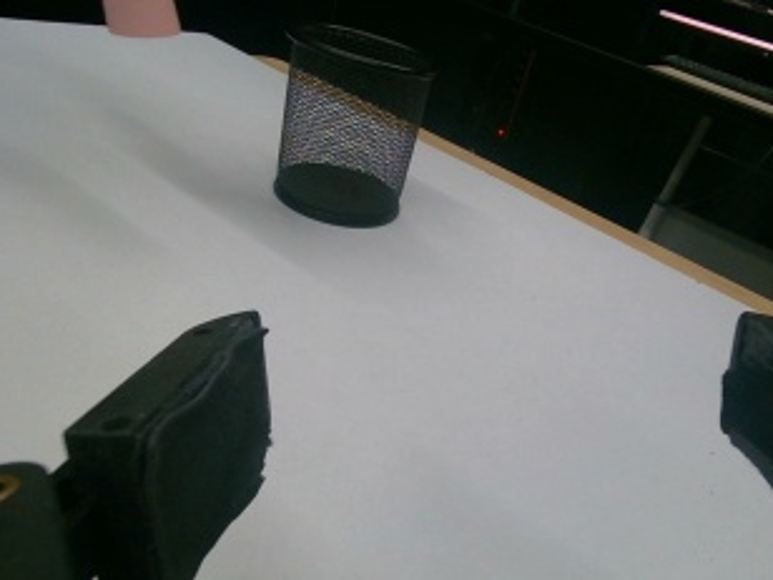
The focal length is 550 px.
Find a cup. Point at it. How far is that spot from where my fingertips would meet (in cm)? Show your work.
Where the fingertips would meet: pixel (491, 333), depth ≈ 11.2 cm
Cup: pixel (357, 79), depth ≈ 28.9 cm
Forward = object depth - fingertip depth = 28.9 - 11.2 = 17.7 cm
Right of the fingertips ≈ -5.7 cm
Down from the fingertips ≈ -12.4 cm
Total distance = √(forward² + right² + down²) = √(17.7² + (-5.7)² + (-12.4)²) = 22.4 cm
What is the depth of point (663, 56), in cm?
140.3
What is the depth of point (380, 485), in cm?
18.6
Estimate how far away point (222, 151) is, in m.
0.38
